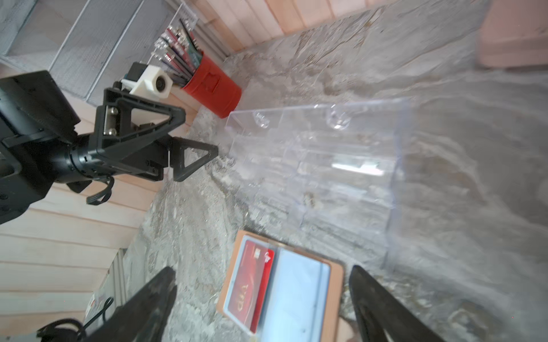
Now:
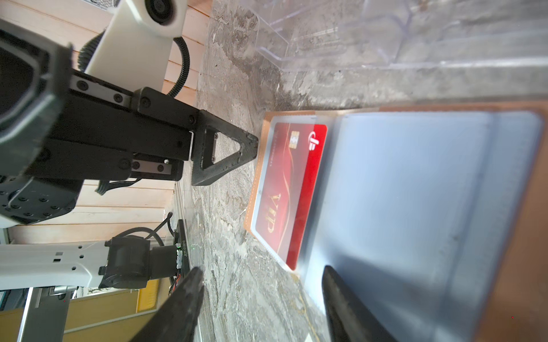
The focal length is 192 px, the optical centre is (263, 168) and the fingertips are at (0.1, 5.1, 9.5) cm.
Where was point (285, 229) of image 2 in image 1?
[251, 308]
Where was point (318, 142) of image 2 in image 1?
[269, 258]
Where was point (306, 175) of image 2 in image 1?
[263, 277]
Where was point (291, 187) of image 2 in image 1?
[254, 282]
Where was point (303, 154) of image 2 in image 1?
[262, 263]
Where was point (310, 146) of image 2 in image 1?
[265, 260]
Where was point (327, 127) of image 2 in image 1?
[273, 252]
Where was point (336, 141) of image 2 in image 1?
[277, 261]
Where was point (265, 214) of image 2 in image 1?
[236, 298]
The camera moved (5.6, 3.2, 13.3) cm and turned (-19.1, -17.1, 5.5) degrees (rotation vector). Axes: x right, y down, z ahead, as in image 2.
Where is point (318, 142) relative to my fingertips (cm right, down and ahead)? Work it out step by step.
Match in image 1: (269, 258)
Lens distortion: small, but non-square pixels can throw off triangulation
Estimated depth ≈ 11.5 cm
Right of the camera = (x - centre x) · depth / focal length = (318 - 263) · 11.5 / 192 = 3.3 cm
Down from the camera = (y - centre y) · depth / focal length = (142 - 168) · 11.5 / 192 = -1.6 cm
From the fingertips = (right, down, depth) - fingertips = (3.3, -1.6, 11.5) - (0.1, 5.1, 9.5) = (3.2, -6.7, 2.0) cm
Is that point where the fingertips would close? no
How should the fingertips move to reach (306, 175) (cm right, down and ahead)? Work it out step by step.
Match in image 1: (263, 277)
Lens distortion: small, but non-square pixels can throw off triangulation
Estimated depth ≈ 12.1 cm
Right of the camera = (x - centre x) · depth / focal length = (306 - 263) · 12.1 / 192 = 2.7 cm
Down from the camera = (y - centre y) · depth / focal length = (175 - 168) · 12.1 / 192 = 0.4 cm
From the fingertips = (right, down, depth) - fingertips = (2.7, 0.4, 12.1) - (0.1, 5.1, 9.5) = (2.6, -4.7, 2.6) cm
Is that point where the fingertips would close? no
